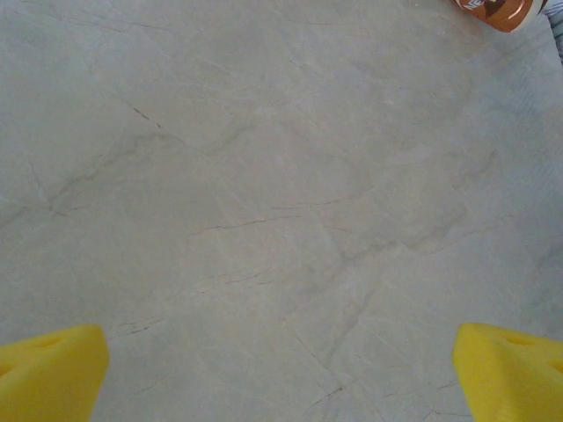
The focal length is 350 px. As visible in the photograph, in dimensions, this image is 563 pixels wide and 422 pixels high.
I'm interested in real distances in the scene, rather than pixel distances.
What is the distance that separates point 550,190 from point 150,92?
0.45 meters

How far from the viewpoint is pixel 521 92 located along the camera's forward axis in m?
0.42

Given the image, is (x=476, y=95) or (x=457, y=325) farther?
(x=476, y=95)

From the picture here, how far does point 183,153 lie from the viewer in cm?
19.8

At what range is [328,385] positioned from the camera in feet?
0.68

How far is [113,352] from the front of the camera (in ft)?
0.52

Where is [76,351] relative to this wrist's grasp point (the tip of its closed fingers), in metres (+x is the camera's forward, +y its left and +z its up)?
(-0.013, 0.047, 0.003)

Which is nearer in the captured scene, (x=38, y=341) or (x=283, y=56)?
(x=38, y=341)

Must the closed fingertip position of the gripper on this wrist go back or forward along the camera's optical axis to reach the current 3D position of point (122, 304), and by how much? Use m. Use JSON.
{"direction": "forward", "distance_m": 0.073}

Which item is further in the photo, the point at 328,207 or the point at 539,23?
the point at 539,23

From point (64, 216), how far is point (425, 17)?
0.38 m

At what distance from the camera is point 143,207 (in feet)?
0.59

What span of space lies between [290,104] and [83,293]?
173 mm

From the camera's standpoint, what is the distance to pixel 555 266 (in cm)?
36.6

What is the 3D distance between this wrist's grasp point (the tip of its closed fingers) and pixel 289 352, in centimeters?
11.8

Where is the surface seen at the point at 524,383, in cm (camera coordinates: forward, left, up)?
(6.9, -5.0, -3.5)

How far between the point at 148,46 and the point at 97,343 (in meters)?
0.18

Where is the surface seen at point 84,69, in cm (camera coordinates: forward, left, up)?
(18.2, 10.2, 7.6)

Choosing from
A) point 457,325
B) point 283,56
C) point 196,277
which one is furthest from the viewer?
point 457,325

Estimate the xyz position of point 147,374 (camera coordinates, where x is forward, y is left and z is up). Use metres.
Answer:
(0.164, 0.062, -0.077)

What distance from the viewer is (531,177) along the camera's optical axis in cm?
38.7

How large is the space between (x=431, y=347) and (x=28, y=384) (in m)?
0.26

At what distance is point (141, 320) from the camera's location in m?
0.17

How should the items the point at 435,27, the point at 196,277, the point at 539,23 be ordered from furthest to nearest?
the point at 539,23, the point at 435,27, the point at 196,277

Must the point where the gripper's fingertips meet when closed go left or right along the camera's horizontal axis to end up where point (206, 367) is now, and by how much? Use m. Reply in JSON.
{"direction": "left", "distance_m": 0.037}

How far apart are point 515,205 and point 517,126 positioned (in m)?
0.11

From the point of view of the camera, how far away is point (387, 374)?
0.755 feet
